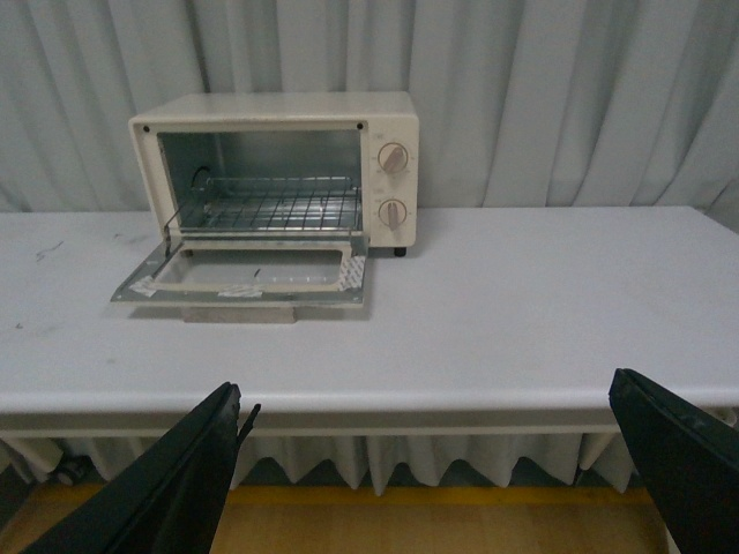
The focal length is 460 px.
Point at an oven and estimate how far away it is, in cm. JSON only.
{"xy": [275, 189], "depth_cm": 76.7}
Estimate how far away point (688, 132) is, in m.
0.75
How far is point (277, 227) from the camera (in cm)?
66.7
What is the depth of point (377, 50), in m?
0.69
